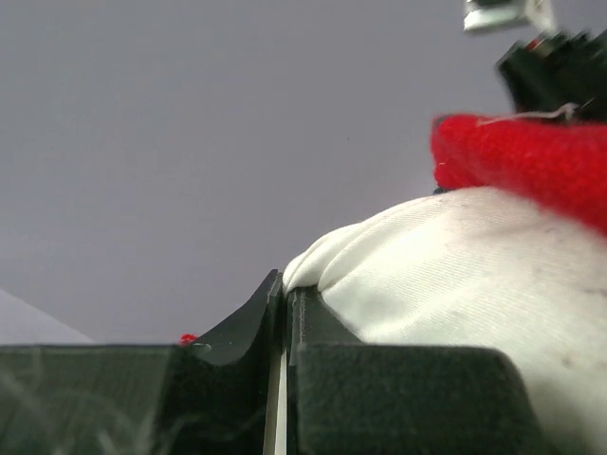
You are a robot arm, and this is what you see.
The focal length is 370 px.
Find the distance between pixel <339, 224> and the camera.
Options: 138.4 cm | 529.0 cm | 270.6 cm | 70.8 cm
70.8 cm

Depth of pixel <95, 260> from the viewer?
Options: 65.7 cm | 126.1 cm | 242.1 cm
65.7 cm

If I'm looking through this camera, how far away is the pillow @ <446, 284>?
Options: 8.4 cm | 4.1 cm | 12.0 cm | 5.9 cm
12.0 cm

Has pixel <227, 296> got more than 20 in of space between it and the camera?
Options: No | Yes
Yes

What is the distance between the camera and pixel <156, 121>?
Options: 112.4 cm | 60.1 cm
60.1 cm

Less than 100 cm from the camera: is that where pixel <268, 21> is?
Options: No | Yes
Yes

